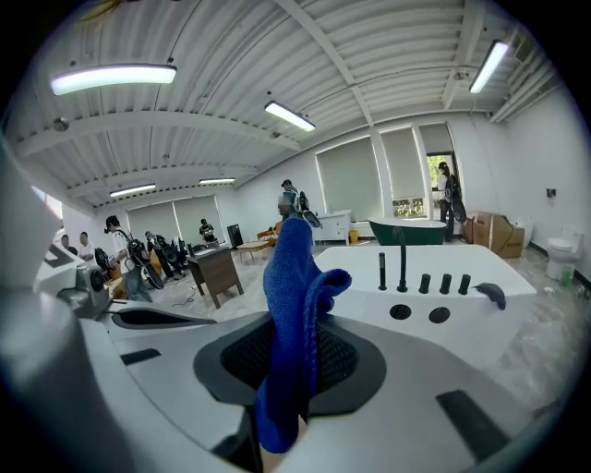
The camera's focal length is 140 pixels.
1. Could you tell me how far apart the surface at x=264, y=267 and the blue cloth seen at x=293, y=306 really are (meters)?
3.03m
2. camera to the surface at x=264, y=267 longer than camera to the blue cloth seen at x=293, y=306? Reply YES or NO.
YES
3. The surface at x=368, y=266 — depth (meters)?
0.88m
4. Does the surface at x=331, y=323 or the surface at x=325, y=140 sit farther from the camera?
the surface at x=325, y=140
